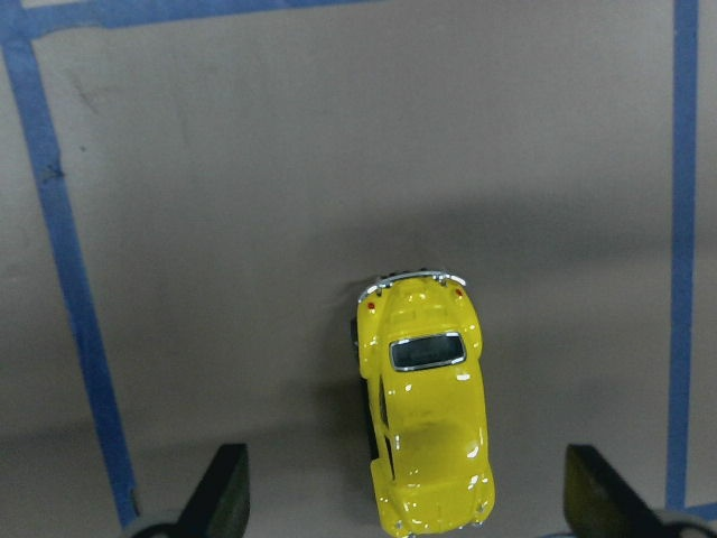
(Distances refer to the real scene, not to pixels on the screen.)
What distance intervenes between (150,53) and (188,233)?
64mm

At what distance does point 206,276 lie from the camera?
19.8 centimetres

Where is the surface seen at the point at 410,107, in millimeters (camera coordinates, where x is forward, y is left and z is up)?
(192, -18, 61)

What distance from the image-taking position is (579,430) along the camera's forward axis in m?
0.23

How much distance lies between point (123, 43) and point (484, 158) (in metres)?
0.14

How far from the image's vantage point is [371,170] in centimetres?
19.6

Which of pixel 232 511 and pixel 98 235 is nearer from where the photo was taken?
pixel 232 511

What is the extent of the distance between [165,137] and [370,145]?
7.4cm

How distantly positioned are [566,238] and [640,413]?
8.9 centimetres

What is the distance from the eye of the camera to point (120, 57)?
0.587ft

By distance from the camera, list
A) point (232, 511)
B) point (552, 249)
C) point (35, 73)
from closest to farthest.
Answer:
1. point (232, 511)
2. point (35, 73)
3. point (552, 249)

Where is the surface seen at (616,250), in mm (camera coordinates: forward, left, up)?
(212, -104, 8)

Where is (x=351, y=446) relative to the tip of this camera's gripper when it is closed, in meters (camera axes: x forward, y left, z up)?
(0.060, 0.017, -0.017)

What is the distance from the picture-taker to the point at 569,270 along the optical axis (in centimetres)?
21.2

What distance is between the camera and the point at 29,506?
21.0 cm

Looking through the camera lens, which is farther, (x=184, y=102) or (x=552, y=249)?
(x=552, y=249)

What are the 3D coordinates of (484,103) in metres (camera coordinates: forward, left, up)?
(0.194, -0.046, 0.063)

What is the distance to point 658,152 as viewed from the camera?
0.672ft

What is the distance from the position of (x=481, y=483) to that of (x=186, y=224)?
147mm

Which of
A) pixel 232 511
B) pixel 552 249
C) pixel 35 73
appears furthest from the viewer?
pixel 552 249

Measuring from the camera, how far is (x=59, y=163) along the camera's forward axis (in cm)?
18.4

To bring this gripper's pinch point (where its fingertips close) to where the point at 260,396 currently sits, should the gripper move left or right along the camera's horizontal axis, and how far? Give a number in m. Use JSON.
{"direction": "left", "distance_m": 0.053}

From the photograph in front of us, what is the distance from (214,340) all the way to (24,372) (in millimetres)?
73

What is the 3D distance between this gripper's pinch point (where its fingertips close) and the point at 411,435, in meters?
0.03

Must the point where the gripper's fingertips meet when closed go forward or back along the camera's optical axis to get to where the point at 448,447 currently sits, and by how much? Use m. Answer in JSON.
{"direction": "forward", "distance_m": 0.028}

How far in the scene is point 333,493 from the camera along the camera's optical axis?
0.736ft

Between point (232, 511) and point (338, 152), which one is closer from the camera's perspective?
point (232, 511)
